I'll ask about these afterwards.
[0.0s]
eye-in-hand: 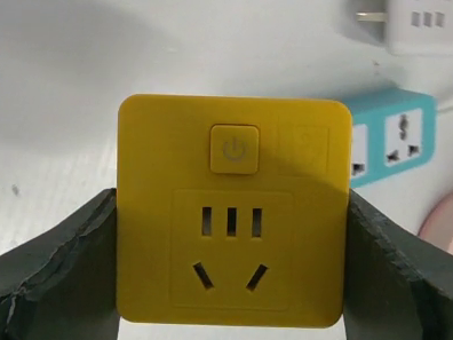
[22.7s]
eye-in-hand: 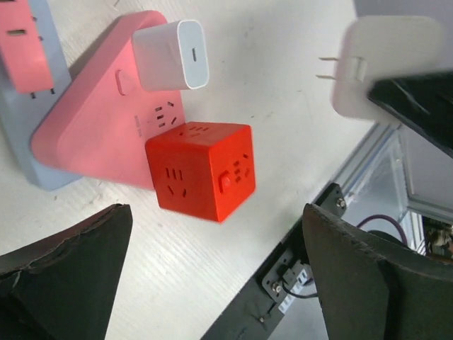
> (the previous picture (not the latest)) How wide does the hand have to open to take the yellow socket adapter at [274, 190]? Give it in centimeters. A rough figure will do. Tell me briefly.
The estimated width of the yellow socket adapter at [274, 190] is 6 centimetres.
